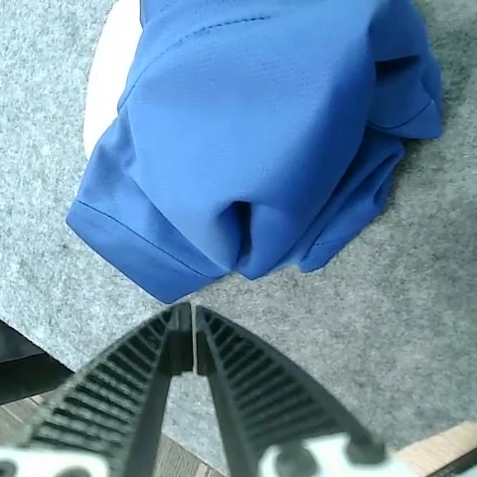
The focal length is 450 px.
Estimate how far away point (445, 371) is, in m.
0.209
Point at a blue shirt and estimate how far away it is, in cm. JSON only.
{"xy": [268, 128], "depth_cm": 14.7}
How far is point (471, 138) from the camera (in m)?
0.213
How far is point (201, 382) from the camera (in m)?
0.269
